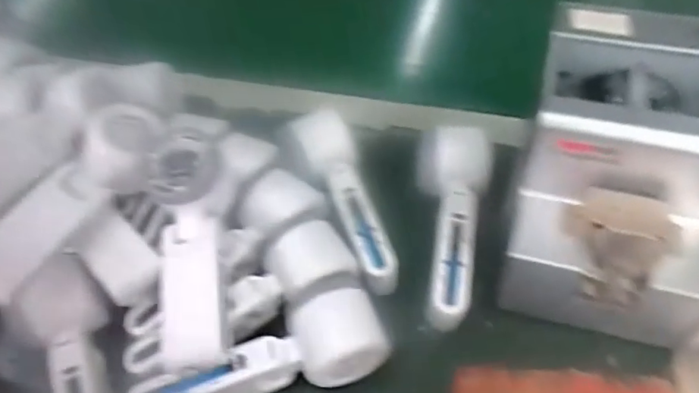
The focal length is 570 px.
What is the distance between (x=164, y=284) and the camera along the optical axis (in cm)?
36.5

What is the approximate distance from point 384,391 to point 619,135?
0.221m

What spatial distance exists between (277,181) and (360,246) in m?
0.086

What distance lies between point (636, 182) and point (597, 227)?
0.134 feet

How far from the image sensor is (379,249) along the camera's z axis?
411 millimetres

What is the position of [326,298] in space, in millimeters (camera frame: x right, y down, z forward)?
(-15, 68, 375)

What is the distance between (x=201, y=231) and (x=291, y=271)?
6.8cm

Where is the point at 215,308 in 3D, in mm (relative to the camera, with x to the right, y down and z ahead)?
(-87, 72, 366)

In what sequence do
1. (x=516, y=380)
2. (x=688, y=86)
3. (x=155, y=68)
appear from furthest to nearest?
(x=155, y=68) → (x=688, y=86) → (x=516, y=380)

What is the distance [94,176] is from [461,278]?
10.48 inches

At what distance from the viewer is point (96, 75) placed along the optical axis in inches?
17.75

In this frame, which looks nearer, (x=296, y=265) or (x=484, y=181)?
(x=296, y=265)

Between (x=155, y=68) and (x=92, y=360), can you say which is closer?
(x=92, y=360)

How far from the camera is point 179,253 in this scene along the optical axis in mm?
381

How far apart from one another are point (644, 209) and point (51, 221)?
376 millimetres

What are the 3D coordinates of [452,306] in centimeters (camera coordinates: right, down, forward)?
(6.9, 7.4, 38.1)

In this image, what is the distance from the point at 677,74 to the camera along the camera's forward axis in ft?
1.254

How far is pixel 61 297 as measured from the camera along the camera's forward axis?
383mm

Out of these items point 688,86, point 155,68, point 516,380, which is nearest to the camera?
point 516,380

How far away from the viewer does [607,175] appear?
354mm

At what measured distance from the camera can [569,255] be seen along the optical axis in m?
0.348

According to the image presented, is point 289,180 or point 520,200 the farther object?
point 289,180

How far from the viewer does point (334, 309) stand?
14.77 inches
